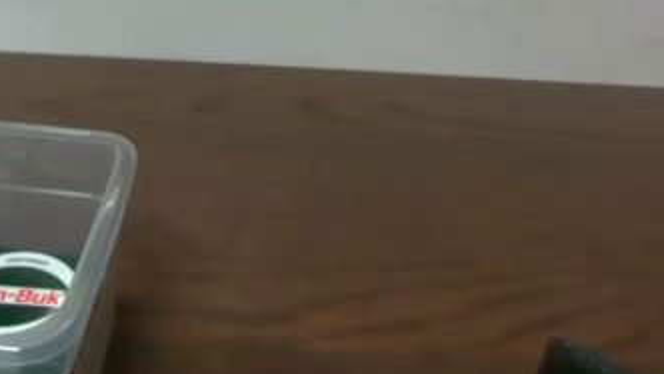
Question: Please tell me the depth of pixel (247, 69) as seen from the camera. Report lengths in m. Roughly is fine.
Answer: It's roughly 0.60 meters from the lens.

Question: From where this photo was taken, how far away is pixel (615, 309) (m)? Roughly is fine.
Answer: I'd say 0.40 meters.

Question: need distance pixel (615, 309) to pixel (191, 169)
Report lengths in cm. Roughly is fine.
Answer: About 27 centimeters.

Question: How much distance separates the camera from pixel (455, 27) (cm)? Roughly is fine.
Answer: It's roughly 62 centimeters from the lens.

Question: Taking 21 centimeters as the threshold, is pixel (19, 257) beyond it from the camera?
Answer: Yes.

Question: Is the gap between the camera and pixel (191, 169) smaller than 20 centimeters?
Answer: No.

